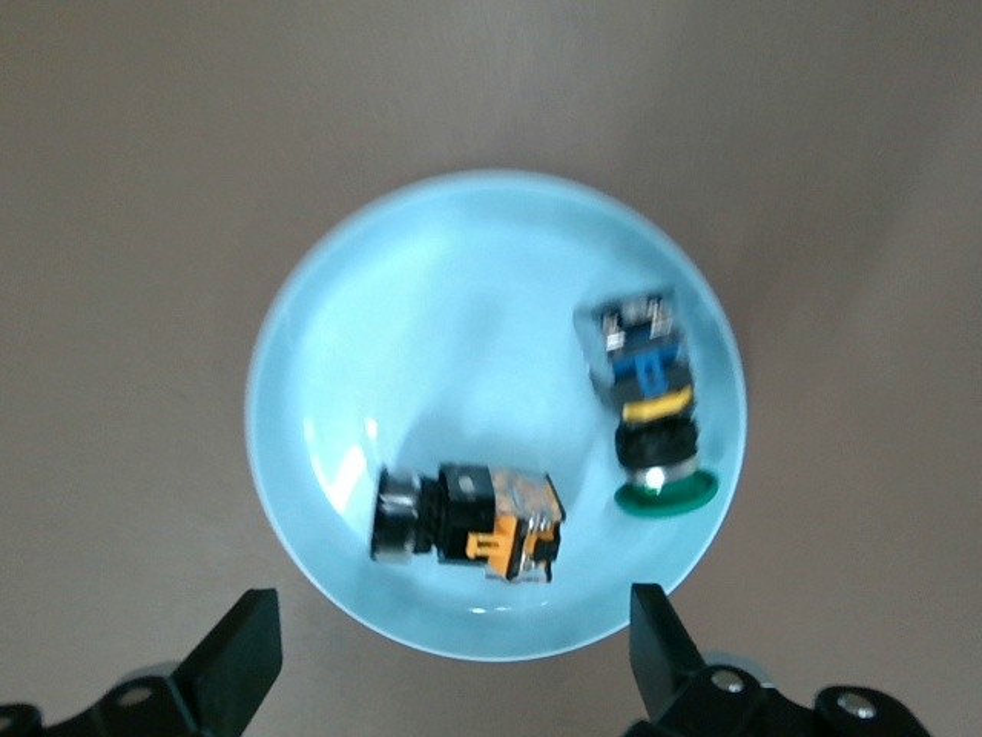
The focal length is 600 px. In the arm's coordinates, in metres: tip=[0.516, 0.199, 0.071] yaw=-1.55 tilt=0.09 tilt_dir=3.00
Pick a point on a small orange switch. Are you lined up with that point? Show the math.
Small orange switch: at (474, 521)
Spot straight below the gripper: (467, 532)
Gap right in the image ≈ 0.003 m
Gap up in the image ≈ 0.003 m
Image right, in the arm's axes = (cos(yaw), sin(yaw)) = (cos(-1.55), sin(-1.55)) = (0.021, -1.000)
Image up, in the arm's axes = (-sin(yaw), cos(yaw)) = (1.000, 0.021)
Move = gap right × image right + gap up × image up = 0.003 × (0.021, -1.000) + 0.003 × (1.000, 0.021) = (0.003, -0.003) m
Target = tip + move = (0.516, 0.199) + (0.003, -0.003) = (0.519, 0.196) m
Length of the move = √(0.003² + (-0.003)²) = 0.004 m
Lined up (within 0.02 m)? 0.004 < 0.02, so yes
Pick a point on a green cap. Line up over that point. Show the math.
Green cap: at (649, 409)
Spot straight below the gripper: (467, 532)
Gap right in the image ≈ 0.063 m
Gap up in the image ≈ 0.042 m
Image right, in the arm's axes = (cos(yaw), sin(yaw)) = (cos(-1.55), sin(-1.55)) = (0.021, -1.000)
Image up, in the arm's axes = (-sin(yaw), cos(yaw)) = (1.000, 0.021)
Move = gap right × image right + gap up × image up = 0.063 × (0.021, -1.000) + 0.042 × (1.000, 0.021) = (0.043, -0.062) m
Target = tip + move = (0.516, 0.199) + (0.043, -0.062) = (0.559, 0.137) m
Length of the move = √(0.043² + (-0.062)²) = 0.075 m
Already lined up (within 0.02 m)? 0.075 ≥ 0.02, so no
